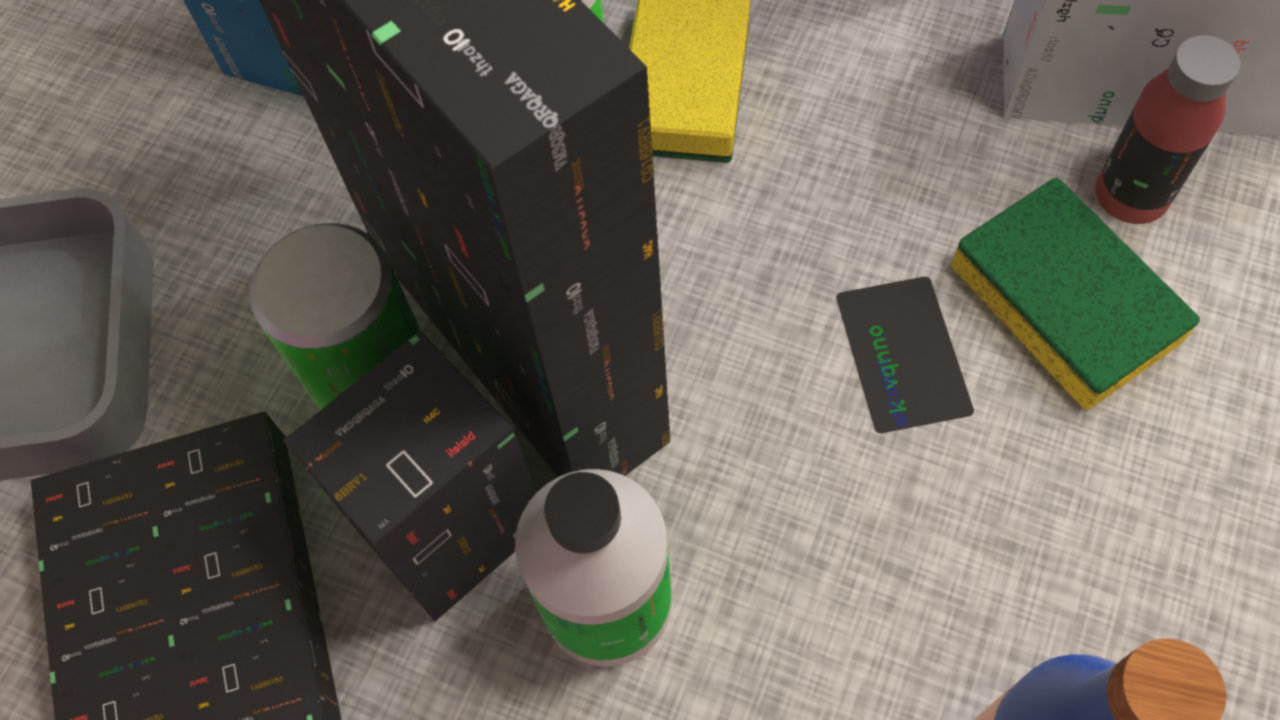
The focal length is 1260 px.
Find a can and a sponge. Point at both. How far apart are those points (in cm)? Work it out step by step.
Can: at (330, 306), depth ≈ 57.0 cm
Sponge: at (1073, 292), depth ≈ 66.2 cm
Gap in the image plane ≈ 36.9 cm
Depth gap = 66.2 - 57.0 = 9.2 cm
Straight-line distance = √(gap in the image plane² + depth gap²) = √(36.9² + 9.2²) = 38.0 cm
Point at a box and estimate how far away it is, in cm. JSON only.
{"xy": [506, 199], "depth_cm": 38.7}
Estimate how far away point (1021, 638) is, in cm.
61.3
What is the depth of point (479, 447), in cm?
52.6
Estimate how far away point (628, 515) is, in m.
0.519
